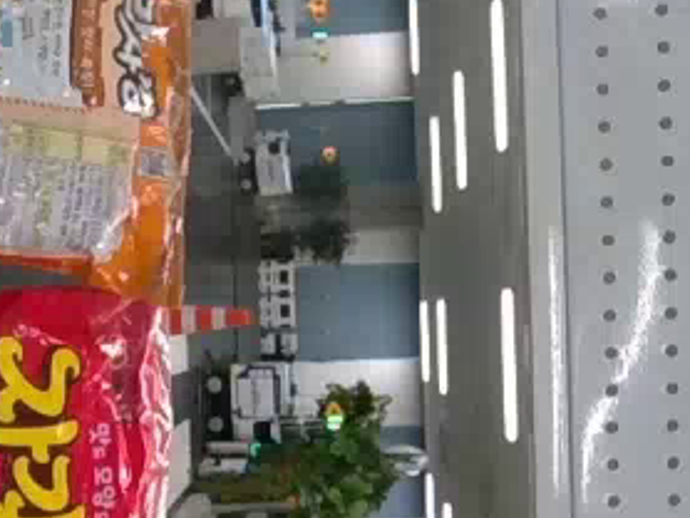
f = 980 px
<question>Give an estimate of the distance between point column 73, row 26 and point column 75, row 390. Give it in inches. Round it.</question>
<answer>6 inches</answer>
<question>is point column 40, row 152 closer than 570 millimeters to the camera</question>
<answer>yes</answer>
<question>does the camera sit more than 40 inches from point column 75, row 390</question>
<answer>no</answer>
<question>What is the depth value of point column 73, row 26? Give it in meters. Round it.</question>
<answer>0.40 meters</answer>
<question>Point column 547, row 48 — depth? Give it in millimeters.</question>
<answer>443 millimeters</answer>
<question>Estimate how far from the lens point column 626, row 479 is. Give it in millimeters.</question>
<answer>429 millimeters</answer>
